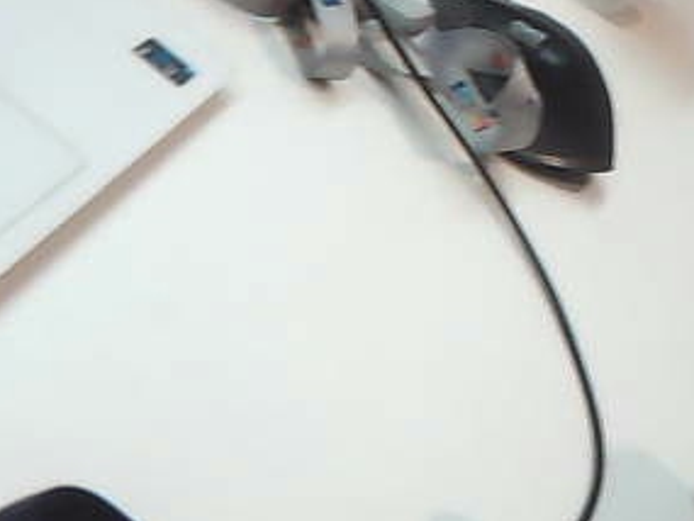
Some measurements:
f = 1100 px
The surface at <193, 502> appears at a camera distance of 18.3 centimetres.
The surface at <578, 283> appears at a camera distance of 29.3 centimetres.
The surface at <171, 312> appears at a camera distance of 20.7 centimetres.
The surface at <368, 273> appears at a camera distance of 24.8 centimetres.
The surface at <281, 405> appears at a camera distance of 20.8 centimetres.
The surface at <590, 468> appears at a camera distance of 25.0 centimetres.
